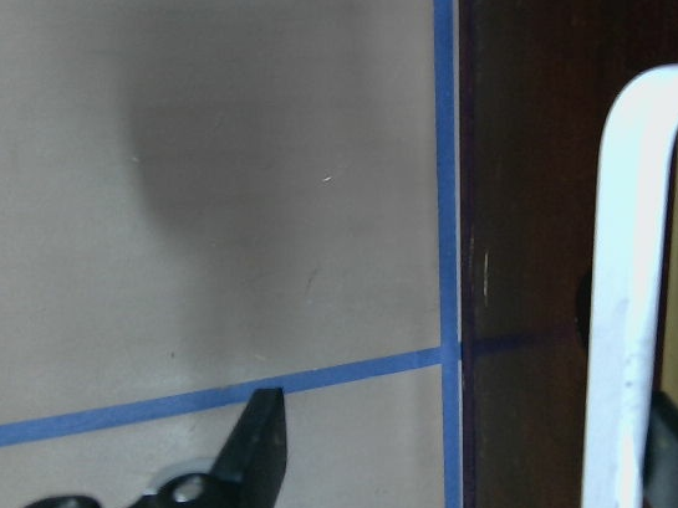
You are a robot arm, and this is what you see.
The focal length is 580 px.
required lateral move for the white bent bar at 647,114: right
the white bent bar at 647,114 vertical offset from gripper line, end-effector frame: up 6.6 centimetres
